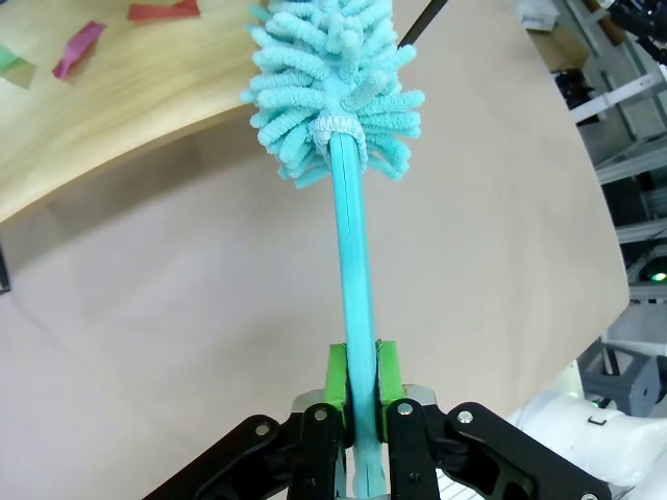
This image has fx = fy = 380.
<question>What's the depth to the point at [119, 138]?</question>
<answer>approx. 18.9 cm</answer>
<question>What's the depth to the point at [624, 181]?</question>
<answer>approx. 157.9 cm</answer>
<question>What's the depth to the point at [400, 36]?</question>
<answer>approx. 43.8 cm</answer>
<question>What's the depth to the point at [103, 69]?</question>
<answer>approx. 18.8 cm</answer>
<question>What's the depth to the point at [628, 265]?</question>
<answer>approx. 153.4 cm</answer>
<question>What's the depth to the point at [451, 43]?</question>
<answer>approx. 45.5 cm</answer>
